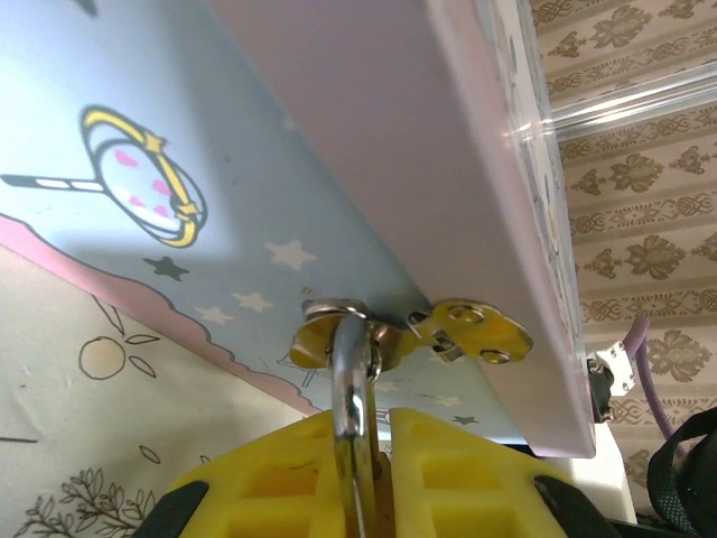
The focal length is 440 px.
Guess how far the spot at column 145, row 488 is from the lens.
Estimated at 8.3 cm.

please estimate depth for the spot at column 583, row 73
Its depth is about 66.3 cm.

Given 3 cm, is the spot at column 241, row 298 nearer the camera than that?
No.

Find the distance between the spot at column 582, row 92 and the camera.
It's roughly 69.9 cm from the lens.

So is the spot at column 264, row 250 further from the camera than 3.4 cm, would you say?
Yes.

